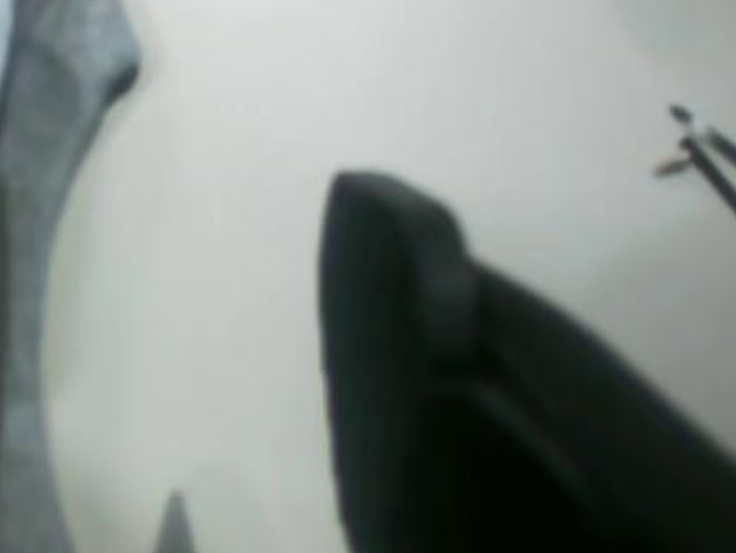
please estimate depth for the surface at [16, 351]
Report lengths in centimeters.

17.9 centimeters

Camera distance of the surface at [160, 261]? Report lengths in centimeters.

19.5 centimeters

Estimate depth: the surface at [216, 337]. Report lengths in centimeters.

19.8 centimeters

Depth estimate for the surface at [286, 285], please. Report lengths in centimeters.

20.3 centimeters

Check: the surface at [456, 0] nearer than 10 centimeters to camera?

no

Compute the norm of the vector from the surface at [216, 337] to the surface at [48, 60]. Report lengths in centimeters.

6.7 centimeters

